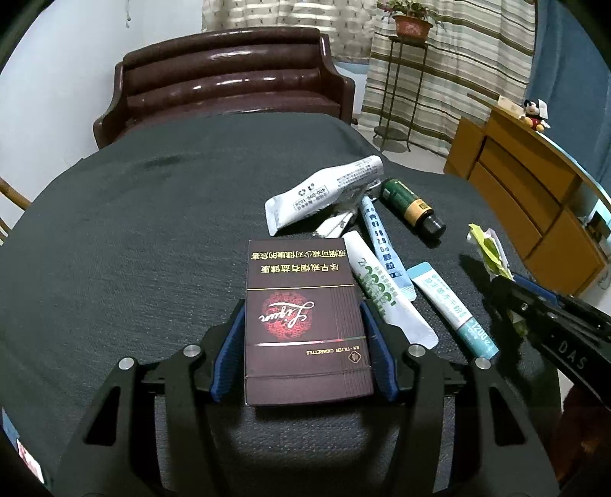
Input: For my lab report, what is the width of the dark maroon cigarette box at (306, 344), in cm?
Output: around 5.3 cm
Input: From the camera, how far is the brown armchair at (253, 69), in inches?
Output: around 59.7 in
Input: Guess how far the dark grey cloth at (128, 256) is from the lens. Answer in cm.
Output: around 15.5 cm
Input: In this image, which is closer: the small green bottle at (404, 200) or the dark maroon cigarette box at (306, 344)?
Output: the dark maroon cigarette box
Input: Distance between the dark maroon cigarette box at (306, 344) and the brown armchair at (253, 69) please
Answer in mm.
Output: around 2117 mm
